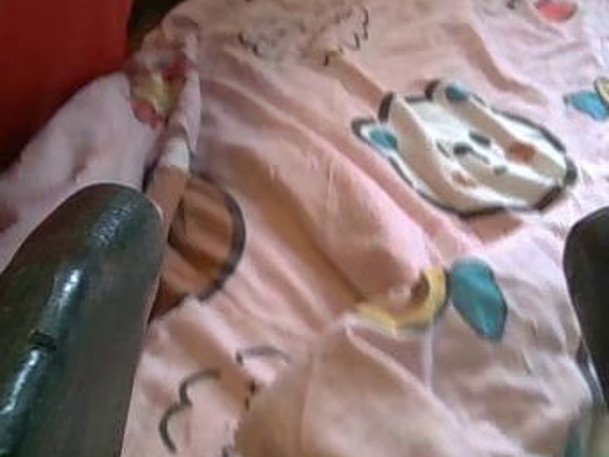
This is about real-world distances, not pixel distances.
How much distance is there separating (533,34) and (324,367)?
613 millimetres

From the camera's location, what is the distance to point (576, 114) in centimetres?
70.6

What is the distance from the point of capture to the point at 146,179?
564mm

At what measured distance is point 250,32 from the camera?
2.578 ft

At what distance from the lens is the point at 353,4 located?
2.758ft

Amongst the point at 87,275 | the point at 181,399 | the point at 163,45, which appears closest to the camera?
the point at 87,275

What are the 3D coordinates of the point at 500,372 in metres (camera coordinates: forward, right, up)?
(0.394, 0.106, -0.079)

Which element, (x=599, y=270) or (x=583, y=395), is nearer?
(x=599, y=270)

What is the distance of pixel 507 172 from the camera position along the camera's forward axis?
24.61 inches

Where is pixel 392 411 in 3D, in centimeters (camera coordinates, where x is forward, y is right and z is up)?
(32.8, 4.0, -8.3)

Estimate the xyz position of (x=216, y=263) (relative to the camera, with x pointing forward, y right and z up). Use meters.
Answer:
(0.519, -0.063, -0.025)

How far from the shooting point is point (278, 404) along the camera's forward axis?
0.344 meters

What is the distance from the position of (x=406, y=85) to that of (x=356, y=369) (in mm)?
437

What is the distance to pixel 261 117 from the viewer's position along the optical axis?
2.131ft

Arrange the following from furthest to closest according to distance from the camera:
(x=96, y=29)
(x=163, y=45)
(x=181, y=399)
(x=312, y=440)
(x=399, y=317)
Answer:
(x=163, y=45) > (x=96, y=29) > (x=181, y=399) > (x=399, y=317) > (x=312, y=440)

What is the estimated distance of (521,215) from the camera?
1.896 ft

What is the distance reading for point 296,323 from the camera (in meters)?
0.487

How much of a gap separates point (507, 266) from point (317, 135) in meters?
0.253

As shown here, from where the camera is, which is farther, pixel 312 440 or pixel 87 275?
pixel 312 440

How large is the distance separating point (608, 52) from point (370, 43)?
0.895ft

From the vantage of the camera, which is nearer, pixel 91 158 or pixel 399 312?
pixel 399 312

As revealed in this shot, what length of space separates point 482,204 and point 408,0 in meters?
0.372

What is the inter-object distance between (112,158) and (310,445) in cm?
30.3
